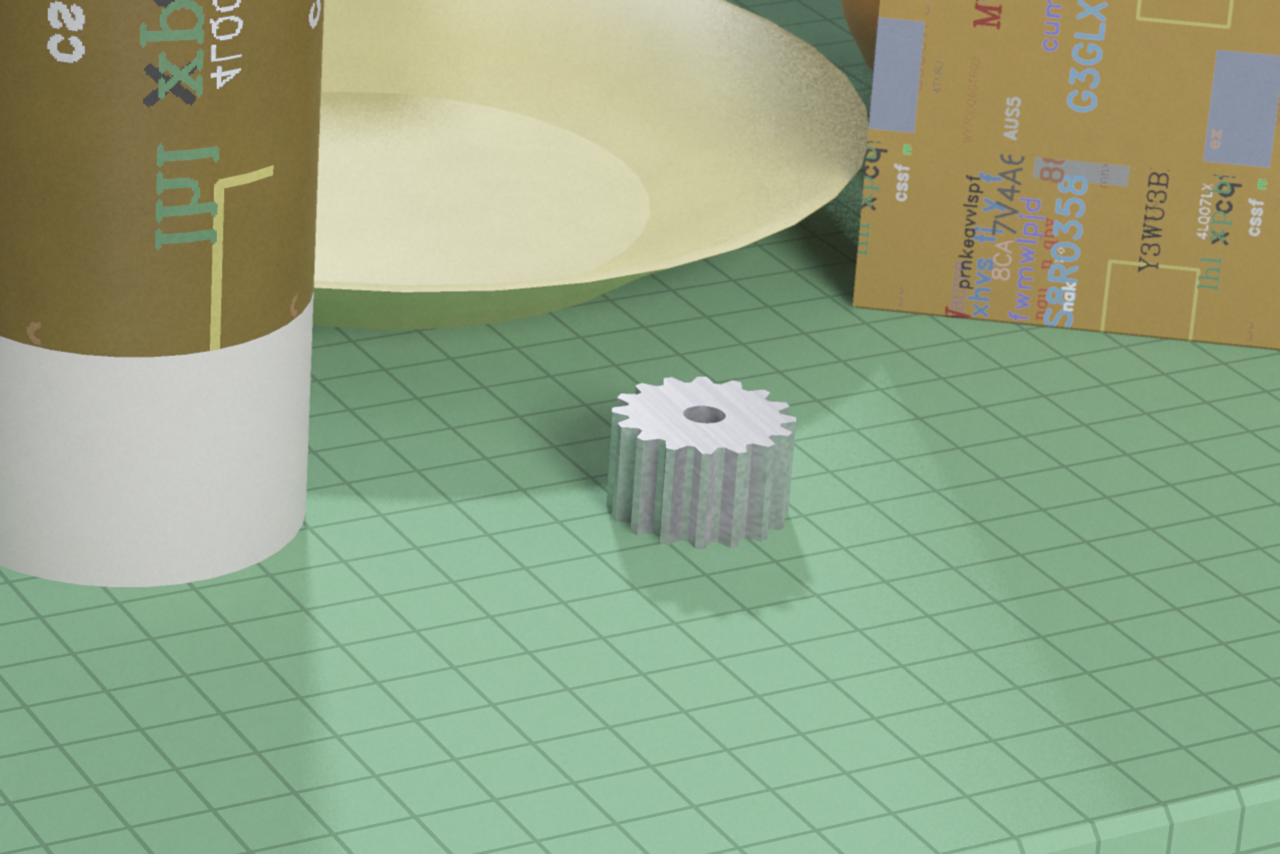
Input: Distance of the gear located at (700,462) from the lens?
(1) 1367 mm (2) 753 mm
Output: 2
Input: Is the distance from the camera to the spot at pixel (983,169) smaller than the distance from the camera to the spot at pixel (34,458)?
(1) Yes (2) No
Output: 2
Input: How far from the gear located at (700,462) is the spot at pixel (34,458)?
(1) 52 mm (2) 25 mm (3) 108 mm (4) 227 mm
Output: 3
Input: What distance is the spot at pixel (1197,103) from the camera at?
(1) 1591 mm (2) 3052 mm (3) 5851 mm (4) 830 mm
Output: 4
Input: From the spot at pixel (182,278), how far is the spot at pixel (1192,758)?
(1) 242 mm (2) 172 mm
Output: 2
